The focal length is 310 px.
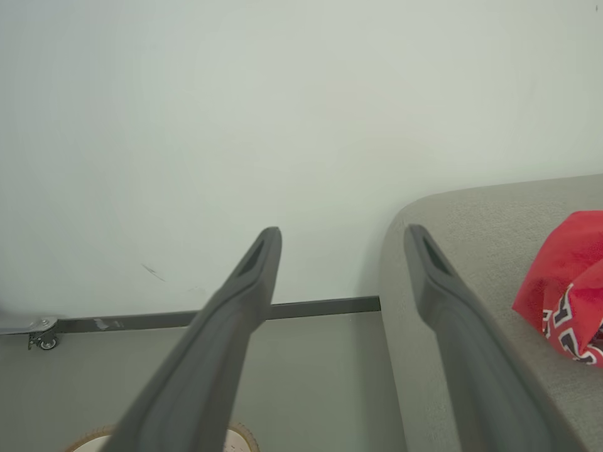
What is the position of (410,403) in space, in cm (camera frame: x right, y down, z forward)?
(11.1, 18.2, 31.1)

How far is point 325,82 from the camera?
0.46 m

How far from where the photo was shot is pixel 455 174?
513 mm

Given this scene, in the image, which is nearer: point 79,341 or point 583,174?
point 583,174

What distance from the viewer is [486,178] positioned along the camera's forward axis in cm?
51.0

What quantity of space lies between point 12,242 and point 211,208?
18.31 inches

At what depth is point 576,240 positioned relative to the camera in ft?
0.60

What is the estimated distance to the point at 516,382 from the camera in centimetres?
5.6

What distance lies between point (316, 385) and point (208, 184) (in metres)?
0.43

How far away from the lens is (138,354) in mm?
738

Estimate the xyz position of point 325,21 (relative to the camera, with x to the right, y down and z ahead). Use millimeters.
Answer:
(32, -279, 421)

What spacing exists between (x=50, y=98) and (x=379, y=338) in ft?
2.41

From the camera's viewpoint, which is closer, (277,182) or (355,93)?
(355,93)

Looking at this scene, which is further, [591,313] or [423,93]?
[423,93]

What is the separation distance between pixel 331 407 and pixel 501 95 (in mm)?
582

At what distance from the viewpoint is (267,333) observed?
721 millimetres

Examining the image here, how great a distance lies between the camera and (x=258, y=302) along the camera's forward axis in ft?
0.28
